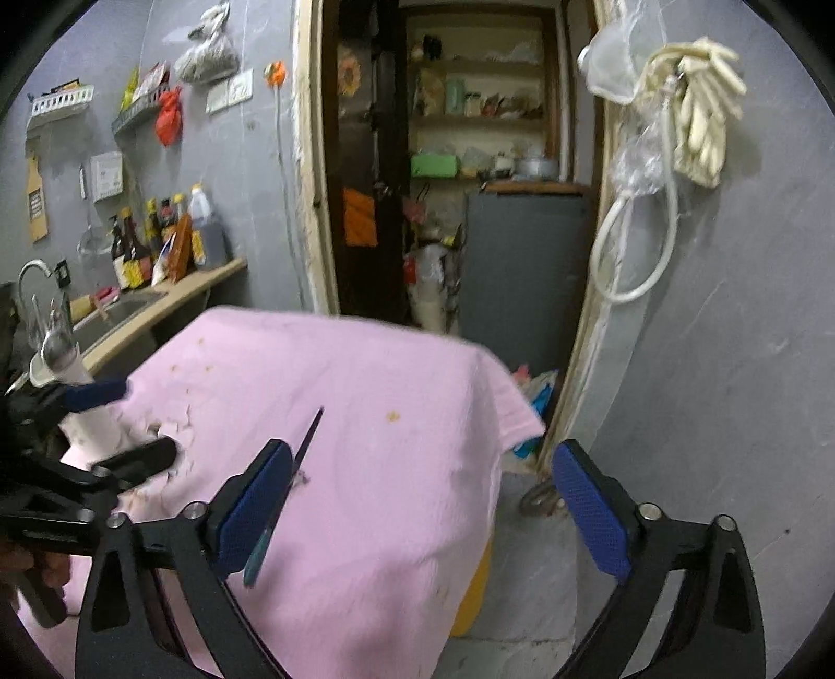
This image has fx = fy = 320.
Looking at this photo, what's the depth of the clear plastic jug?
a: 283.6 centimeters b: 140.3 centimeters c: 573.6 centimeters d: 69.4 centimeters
d: 69.4 centimeters
